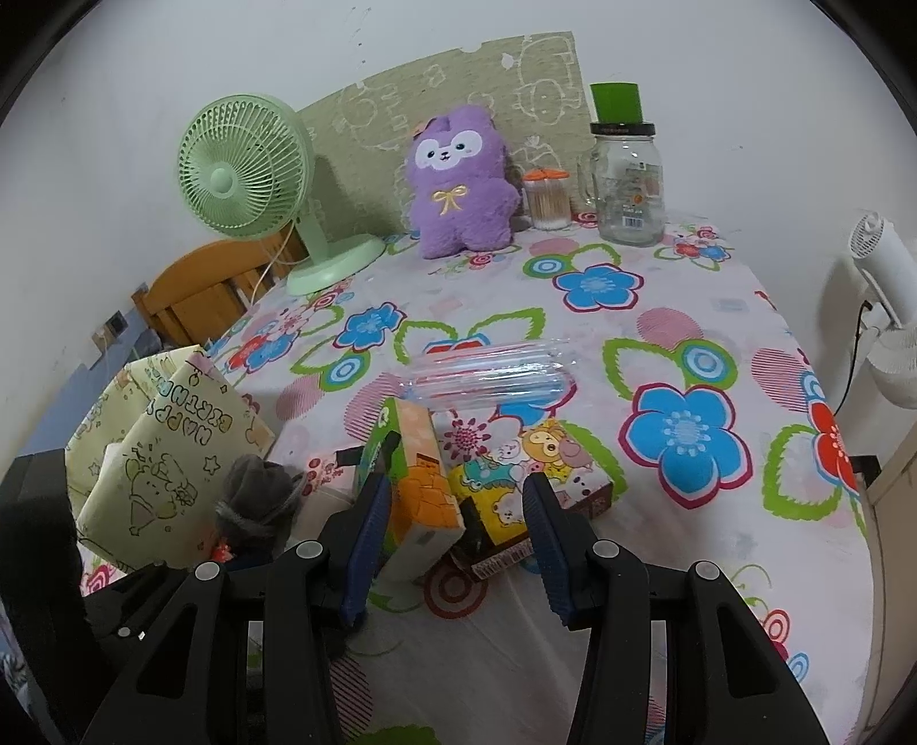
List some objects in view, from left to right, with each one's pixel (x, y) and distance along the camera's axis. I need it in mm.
- wooden chair: [198, 297]; 794 mm
- green desk fan: [246, 162]; 292 mm
- gray fabric bundle: [259, 501]; 161 mm
- yellow cartoon box: [426, 520]; 119 mm
- purple plush toy: [463, 198]; 366 mm
- clear plastic package: [480, 377]; 210 mm
- yellow cartoon box: [488, 487]; 149 mm
- cotton swab container: [548, 198]; 380 mm
- glass mason jar: [620, 179]; 287 mm

